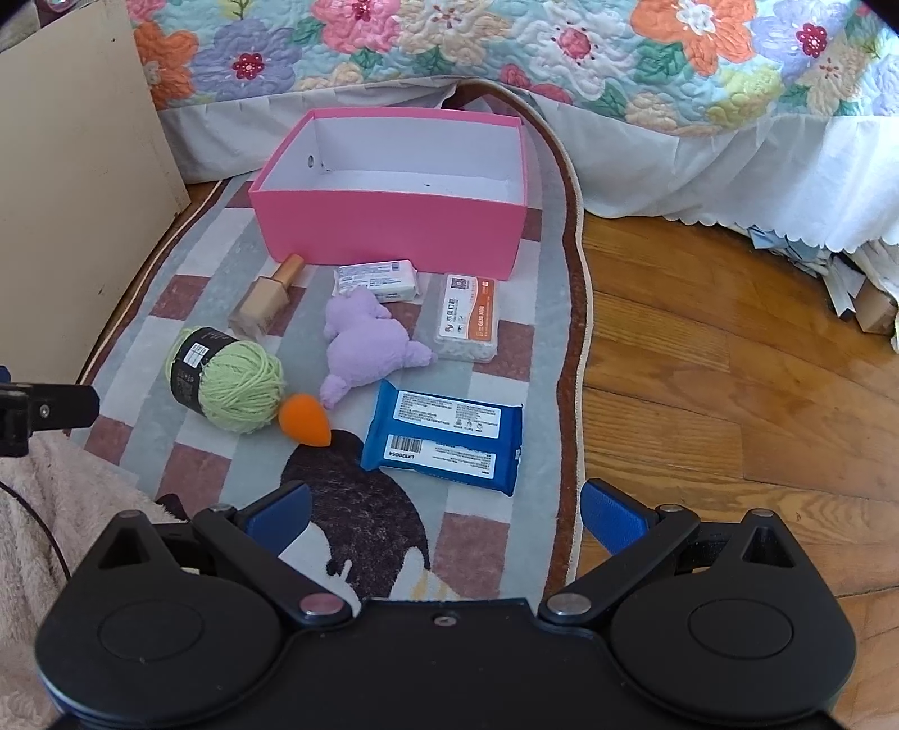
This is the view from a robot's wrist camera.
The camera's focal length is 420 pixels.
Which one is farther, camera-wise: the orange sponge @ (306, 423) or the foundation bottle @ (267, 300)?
foundation bottle

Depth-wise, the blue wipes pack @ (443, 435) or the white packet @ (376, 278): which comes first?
blue wipes pack

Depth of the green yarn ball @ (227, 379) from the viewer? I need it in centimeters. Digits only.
30.4

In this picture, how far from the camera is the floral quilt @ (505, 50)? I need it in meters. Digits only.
0.389

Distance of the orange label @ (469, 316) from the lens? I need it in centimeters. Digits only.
39.3

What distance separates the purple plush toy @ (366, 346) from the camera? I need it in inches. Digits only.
14.4

